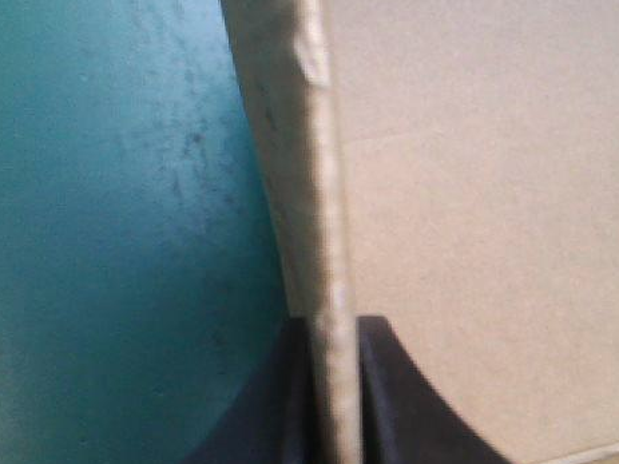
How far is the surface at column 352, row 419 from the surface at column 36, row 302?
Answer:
17.7 cm
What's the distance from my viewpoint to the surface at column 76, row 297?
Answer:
23.7 cm
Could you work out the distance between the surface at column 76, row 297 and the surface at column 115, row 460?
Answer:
5.8 cm
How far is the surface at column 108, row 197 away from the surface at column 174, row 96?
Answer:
4.3 cm
